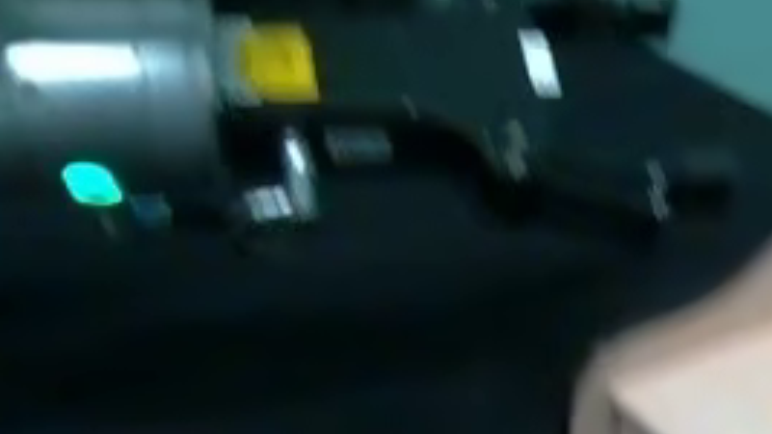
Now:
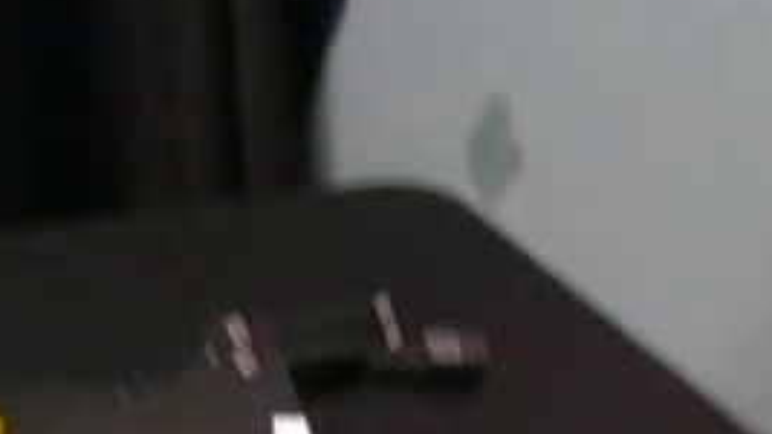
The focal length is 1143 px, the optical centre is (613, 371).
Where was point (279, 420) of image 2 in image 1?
[524, 35]
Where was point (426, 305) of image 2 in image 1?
hidden
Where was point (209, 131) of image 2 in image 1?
out of view
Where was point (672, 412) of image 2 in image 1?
out of view
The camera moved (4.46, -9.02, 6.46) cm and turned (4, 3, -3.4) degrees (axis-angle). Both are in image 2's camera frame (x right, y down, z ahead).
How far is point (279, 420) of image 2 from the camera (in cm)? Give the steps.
Same point in image 1: (524, 35)
Lens distortion: small
With the camera's turn undone = (524, 35) rotated by (-4, -3, 3.4) degrees = (483, 112)
Disparity in y = 112 - 420 = -308 px
Pixels from centre = 112 - 371 = -259 px
Depth = (focal length * move down - pixels from centre * move ahead) / disparity = (1143 * (-9.02) - (-259) * 6.46) / (-308) = (-10309.86 - (-1673.14)) / (-308) = -8636.72 / (-308) = 28.0 cm
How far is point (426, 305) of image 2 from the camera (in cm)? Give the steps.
Same point in image 1: hidden, so can't triangulate
Estimated depth ≈ 63.8 cm
